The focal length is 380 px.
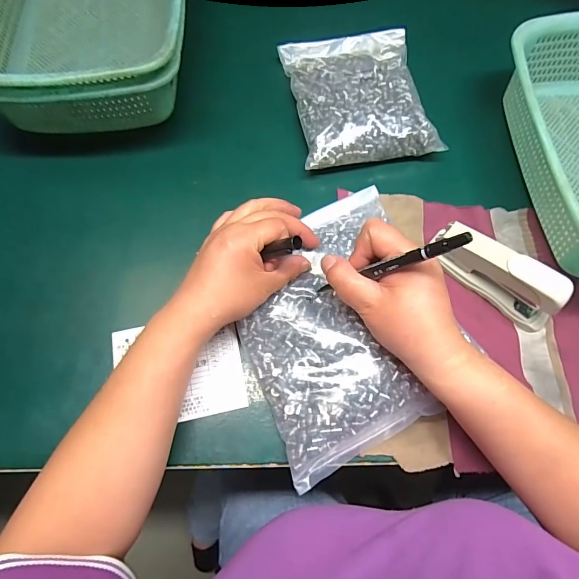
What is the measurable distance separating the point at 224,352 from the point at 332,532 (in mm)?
160

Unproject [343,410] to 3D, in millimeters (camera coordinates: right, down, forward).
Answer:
(42, 93, 290)

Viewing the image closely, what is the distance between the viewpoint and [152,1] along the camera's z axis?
45.0 centimetres

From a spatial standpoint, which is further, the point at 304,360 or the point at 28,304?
the point at 28,304

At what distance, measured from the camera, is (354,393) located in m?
0.292

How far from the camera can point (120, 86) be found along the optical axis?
13.17 inches

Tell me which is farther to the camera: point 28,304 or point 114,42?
point 114,42

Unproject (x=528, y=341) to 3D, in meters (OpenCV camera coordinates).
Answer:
(0.216, 0.047, 0.343)

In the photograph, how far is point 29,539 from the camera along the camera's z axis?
0.778 ft

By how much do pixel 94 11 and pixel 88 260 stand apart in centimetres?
31.1

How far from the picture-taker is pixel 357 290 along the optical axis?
268mm

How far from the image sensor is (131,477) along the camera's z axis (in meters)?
0.259

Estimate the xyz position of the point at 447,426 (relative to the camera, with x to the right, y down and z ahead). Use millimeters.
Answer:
(132, 115, 318)

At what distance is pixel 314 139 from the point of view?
1.281 ft

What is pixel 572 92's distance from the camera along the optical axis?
1.472 ft

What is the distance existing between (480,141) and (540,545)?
0.377 metres

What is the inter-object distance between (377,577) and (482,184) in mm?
372

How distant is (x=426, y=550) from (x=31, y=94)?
1.502ft

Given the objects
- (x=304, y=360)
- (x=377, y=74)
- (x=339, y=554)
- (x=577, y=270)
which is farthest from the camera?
(x=377, y=74)

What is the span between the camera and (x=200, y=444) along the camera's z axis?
310mm

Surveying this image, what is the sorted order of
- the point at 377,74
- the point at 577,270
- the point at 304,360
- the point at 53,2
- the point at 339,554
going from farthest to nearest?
the point at 53,2 > the point at 377,74 > the point at 577,270 > the point at 304,360 > the point at 339,554

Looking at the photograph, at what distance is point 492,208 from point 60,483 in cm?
44.9

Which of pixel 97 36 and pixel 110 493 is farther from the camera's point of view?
pixel 97 36
